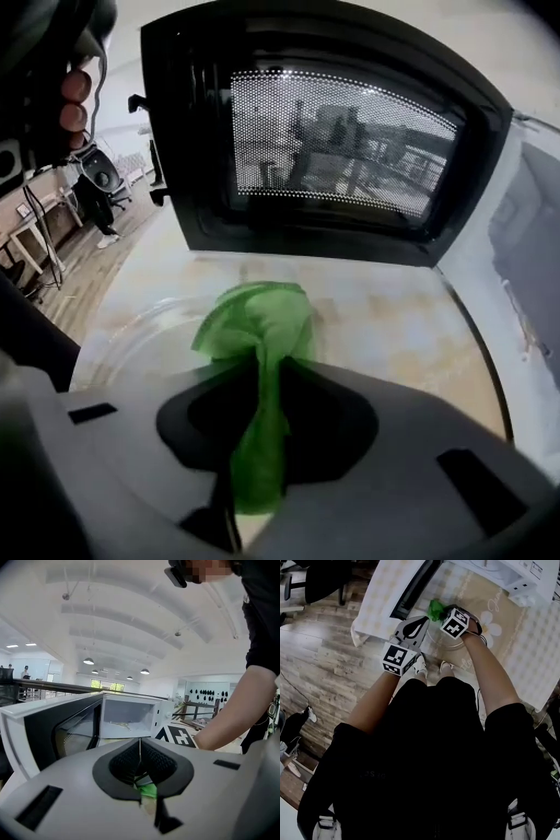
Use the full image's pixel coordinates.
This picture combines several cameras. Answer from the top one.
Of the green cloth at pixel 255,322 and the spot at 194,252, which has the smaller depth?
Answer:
The green cloth at pixel 255,322.
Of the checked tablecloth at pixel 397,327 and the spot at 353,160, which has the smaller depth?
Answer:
The spot at 353,160.
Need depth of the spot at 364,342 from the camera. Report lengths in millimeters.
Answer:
Approx. 141 mm.
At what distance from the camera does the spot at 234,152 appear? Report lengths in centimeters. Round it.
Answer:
Approx. 12 cm.
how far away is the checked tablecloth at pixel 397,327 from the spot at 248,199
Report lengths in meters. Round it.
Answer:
Approx. 0.20 m.
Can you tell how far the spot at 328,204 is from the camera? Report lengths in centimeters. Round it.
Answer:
Approx. 16 cm.
